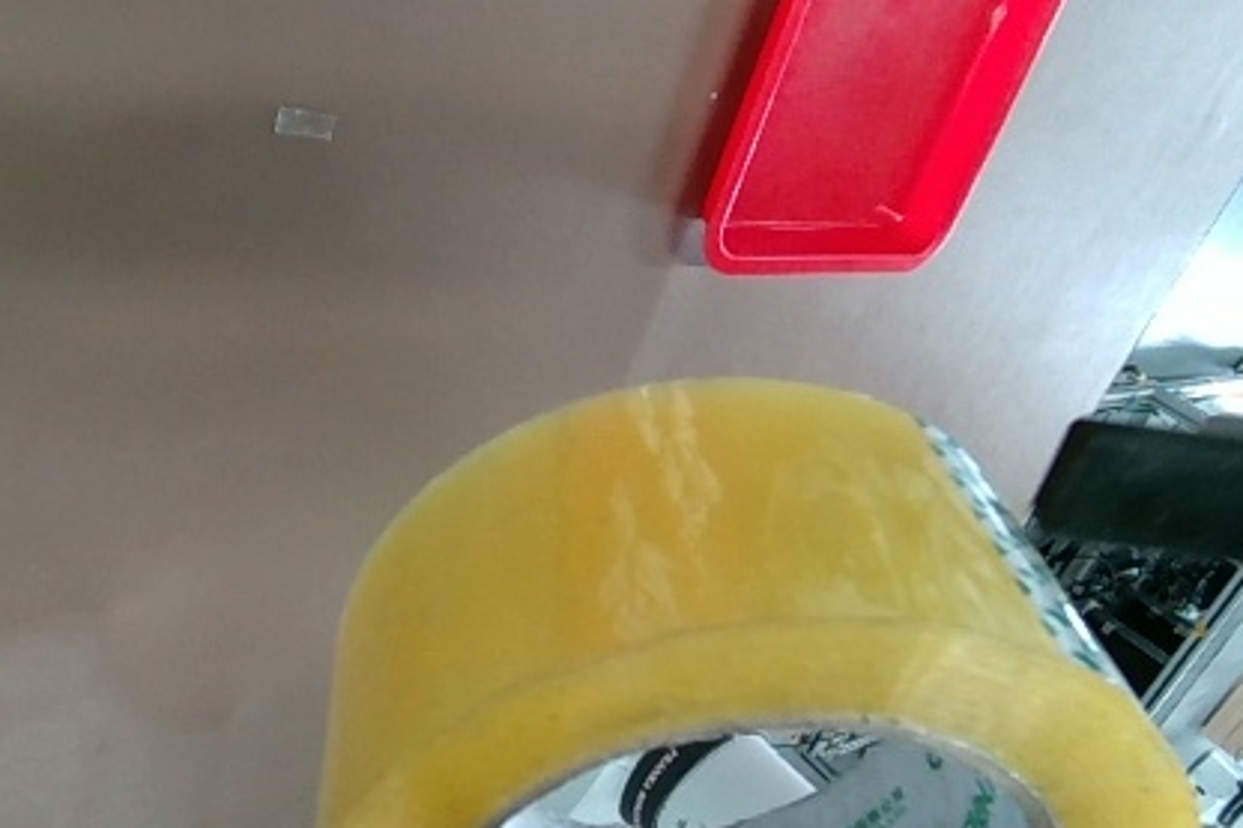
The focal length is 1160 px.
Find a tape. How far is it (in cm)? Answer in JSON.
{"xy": [661, 566], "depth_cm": 12.0}
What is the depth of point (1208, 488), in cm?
28.8
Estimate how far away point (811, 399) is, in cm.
14.2
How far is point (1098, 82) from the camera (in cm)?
94.0
